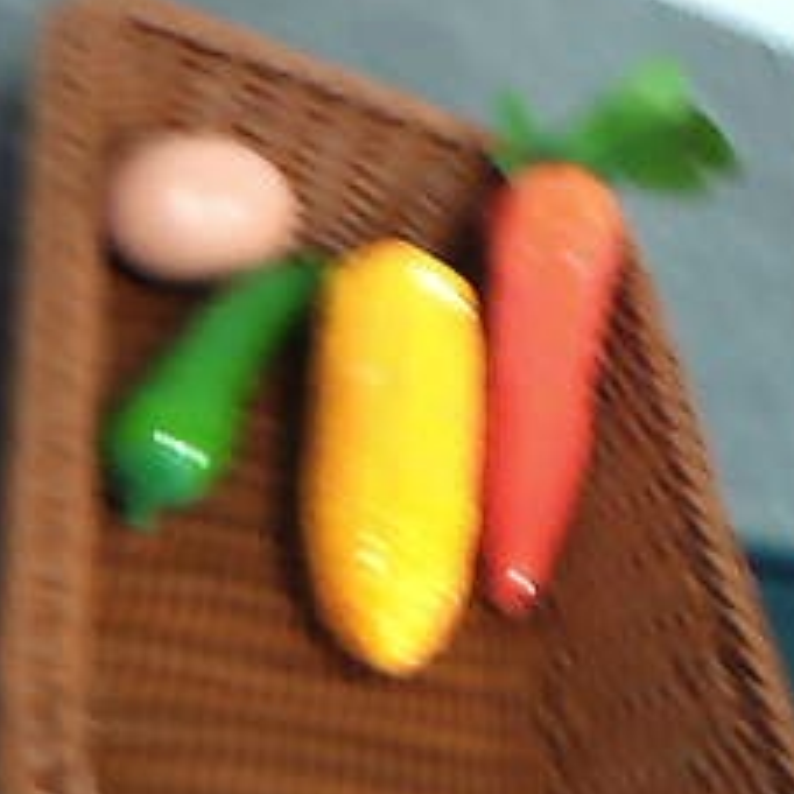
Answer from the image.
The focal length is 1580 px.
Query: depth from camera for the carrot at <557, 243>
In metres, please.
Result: 0.470 m
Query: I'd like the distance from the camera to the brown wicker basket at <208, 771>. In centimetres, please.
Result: 36.2 cm
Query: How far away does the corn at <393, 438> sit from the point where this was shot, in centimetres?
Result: 39.8 cm
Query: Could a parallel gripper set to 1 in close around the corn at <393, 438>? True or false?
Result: False
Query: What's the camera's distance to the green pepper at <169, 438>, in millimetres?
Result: 381 mm
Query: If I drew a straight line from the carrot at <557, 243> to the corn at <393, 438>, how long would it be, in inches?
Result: 4.2 in
